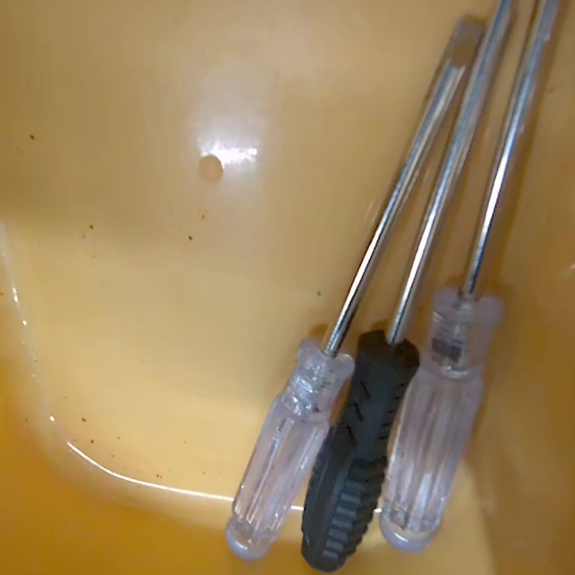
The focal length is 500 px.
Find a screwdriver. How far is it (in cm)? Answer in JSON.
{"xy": [297, 423], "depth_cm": 14.3}
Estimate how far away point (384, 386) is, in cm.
12.8
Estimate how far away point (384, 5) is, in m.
0.104
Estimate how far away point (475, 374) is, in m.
0.125
